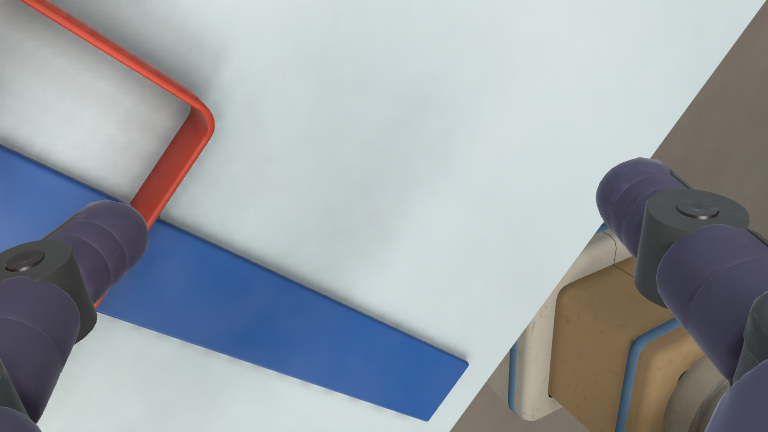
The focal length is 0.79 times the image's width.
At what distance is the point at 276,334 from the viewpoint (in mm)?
319

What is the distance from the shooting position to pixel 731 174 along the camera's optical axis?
2002mm

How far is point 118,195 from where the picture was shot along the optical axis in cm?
25.6

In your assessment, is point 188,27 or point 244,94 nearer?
point 188,27

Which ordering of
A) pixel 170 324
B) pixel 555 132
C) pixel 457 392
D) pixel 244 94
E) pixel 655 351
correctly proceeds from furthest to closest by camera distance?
pixel 655 351
pixel 457 392
pixel 555 132
pixel 170 324
pixel 244 94

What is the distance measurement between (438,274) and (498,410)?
1.67m

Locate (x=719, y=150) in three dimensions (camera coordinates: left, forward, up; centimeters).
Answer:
(-105.6, 191.1, 20.6)

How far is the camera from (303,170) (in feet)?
0.97

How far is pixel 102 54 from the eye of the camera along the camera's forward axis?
232 mm

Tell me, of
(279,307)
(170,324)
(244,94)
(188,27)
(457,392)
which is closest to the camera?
(188,27)

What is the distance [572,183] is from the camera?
0.39m

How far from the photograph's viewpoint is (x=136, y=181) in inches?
10.14

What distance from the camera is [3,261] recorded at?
4.42 inches

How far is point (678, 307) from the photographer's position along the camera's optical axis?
10.2 centimetres

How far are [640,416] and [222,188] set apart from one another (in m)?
0.57

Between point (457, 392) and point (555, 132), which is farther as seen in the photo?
point (457, 392)

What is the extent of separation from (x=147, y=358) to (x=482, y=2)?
241 mm

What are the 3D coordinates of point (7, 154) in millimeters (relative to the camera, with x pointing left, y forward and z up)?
(139, 225, 23)

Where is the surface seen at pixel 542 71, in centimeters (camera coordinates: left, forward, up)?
(-8.9, 34.3, 8.2)

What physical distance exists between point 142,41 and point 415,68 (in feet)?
0.42

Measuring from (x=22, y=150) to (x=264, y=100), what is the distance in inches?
3.81

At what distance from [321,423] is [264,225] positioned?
5.70 inches

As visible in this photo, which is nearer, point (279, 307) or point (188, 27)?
point (188, 27)
